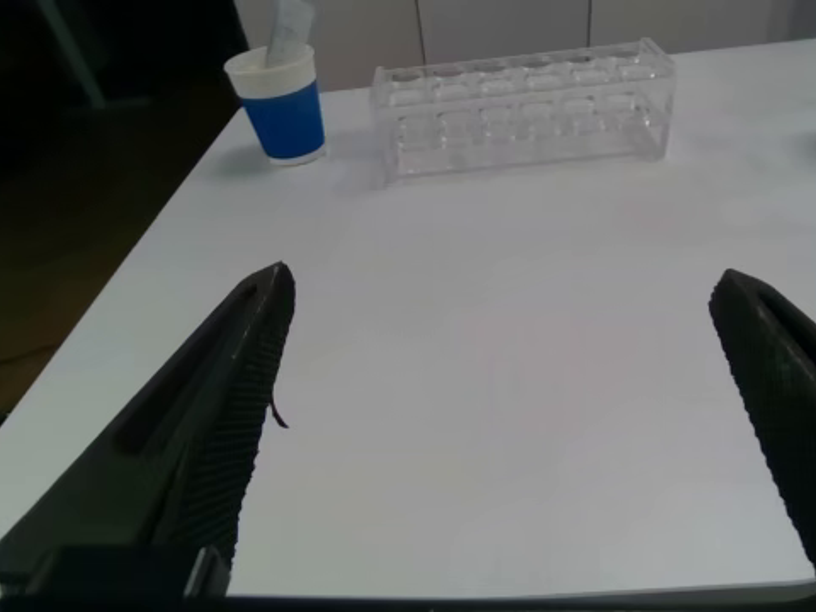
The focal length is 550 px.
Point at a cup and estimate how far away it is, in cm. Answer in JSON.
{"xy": [274, 87], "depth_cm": 46.4}
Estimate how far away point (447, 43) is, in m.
1.314
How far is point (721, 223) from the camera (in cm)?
37.9
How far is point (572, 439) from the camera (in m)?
0.263
